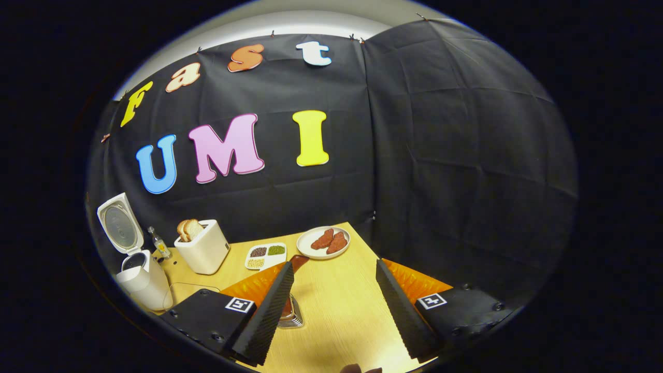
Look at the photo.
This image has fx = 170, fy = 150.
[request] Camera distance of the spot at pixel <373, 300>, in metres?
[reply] 0.31 metres
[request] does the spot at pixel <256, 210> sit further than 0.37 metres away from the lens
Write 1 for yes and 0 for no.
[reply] 1
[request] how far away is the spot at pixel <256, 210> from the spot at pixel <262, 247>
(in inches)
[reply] 10 inches
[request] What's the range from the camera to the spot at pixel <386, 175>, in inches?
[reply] 34 inches
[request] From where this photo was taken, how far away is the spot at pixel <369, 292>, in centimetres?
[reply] 33 centimetres
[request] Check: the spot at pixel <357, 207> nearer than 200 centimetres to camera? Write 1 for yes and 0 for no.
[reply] 1
